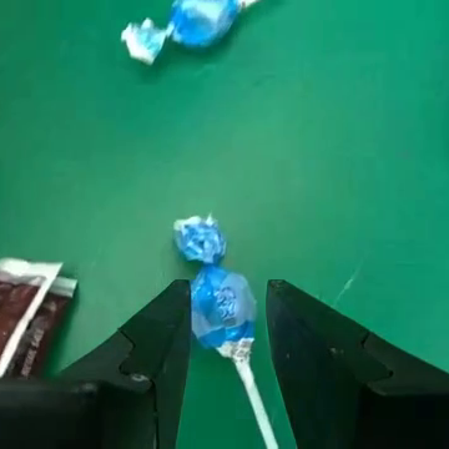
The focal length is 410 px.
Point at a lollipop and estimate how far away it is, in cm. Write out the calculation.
Pixel: (223, 303)
Endpoints: (199, 339), (253, 329)
Size in pixels = sqrt((253 - 199)**2 + (339 - 329)**2) = 55 px
Real size ~ 1.6 cm
Depth = focal length * real size / size in pixels = 410 * 1.6 / 55 = 11.9 cm
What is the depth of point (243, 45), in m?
0.159
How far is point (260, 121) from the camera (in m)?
0.149
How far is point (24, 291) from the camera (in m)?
0.123
